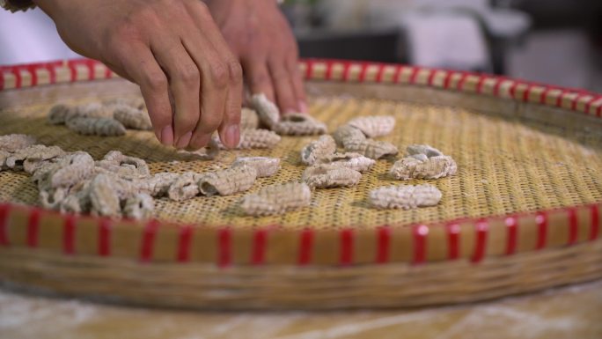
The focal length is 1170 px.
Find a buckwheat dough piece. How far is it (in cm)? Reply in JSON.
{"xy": [405, 196], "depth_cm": 68.0}
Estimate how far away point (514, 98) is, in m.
0.927
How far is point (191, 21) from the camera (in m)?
0.741
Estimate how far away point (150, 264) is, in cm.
58.6
